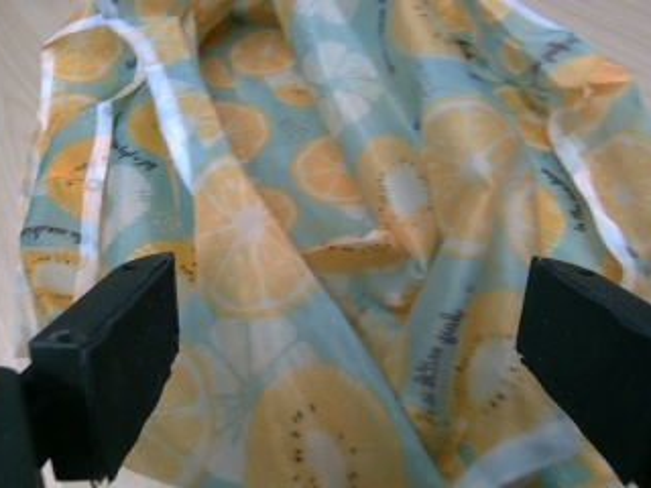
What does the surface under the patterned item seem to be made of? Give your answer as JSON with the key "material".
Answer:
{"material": "wood"}
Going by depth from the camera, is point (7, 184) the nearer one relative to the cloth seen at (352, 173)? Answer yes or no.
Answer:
No.
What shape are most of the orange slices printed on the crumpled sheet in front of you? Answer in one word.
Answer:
Round
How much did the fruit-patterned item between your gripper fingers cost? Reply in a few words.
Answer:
Can't tell from the photo.
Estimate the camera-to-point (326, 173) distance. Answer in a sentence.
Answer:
The depth of point (326, 173) is 8.7 inches.
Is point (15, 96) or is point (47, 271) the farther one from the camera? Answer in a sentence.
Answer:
Checking point (15, 96) against point (47, 271), the farther from the camera turns out to be point (15, 96).
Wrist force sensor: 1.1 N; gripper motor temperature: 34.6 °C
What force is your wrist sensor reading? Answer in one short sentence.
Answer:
My wrist force sensor reads 1.1 N.
